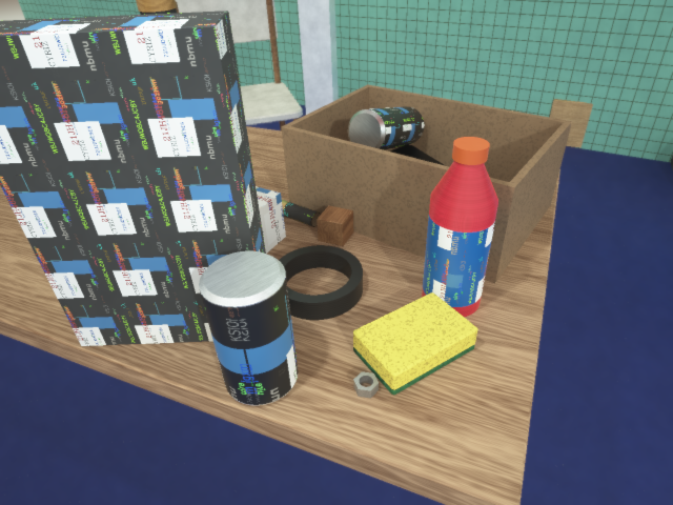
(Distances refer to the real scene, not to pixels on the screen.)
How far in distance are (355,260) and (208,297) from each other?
0.725 feet

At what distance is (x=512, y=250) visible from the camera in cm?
55.2

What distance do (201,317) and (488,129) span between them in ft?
1.472

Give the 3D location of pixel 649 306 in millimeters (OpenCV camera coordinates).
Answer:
(1030, 178, 1580)

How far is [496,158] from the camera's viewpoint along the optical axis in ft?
2.178

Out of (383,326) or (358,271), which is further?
(358,271)

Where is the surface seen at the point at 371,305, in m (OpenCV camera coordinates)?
(0.038, 0.057, 0.511)

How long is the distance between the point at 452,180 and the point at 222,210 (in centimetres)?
19.9

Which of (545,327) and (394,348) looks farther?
(545,327)

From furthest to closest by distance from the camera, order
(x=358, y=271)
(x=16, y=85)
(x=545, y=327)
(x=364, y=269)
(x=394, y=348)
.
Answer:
(x=545, y=327), (x=364, y=269), (x=358, y=271), (x=394, y=348), (x=16, y=85)

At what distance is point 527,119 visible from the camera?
613mm

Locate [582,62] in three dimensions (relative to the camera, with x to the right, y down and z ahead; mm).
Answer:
(1205, -932, 2356)

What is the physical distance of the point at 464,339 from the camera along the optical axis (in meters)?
0.435

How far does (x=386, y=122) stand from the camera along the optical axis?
0.585m

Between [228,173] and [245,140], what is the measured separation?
42 millimetres

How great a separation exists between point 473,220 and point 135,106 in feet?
0.936

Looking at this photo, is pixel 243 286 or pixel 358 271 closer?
pixel 243 286

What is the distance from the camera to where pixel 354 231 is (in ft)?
2.053

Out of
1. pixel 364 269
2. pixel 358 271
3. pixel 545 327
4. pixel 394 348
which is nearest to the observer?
pixel 394 348

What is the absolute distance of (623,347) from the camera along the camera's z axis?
1.443m

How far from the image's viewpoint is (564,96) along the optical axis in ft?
8.118

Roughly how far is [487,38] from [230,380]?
258.7 centimetres

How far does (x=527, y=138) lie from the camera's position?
62.5cm
